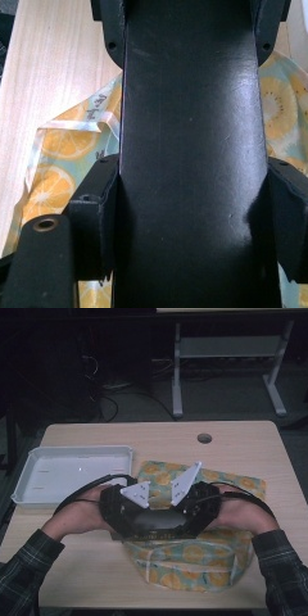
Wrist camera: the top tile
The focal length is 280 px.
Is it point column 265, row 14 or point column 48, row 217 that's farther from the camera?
I'd go with point column 265, row 14.
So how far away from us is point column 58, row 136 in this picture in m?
Its depth is about 0.206 m.
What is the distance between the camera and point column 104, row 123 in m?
0.194 m.
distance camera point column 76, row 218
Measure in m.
Looks like 0.070 m.
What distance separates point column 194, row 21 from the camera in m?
Close to 0.106 m.
